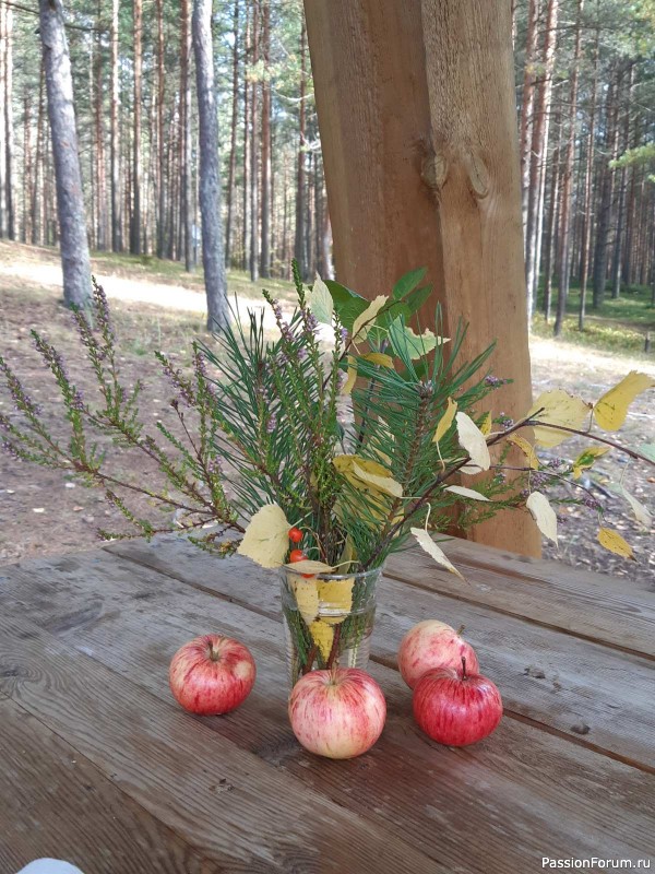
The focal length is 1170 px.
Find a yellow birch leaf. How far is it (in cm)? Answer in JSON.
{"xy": [557, 415], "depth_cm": 78.6}
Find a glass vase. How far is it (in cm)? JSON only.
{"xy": [328, 619], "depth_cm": 87.8}
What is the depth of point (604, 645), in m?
1.121
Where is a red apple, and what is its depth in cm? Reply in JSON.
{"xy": [337, 712], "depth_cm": 86.2}
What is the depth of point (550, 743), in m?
0.932
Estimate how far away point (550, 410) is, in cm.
78.6
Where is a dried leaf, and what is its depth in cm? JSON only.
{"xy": [266, 536], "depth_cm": 80.8}
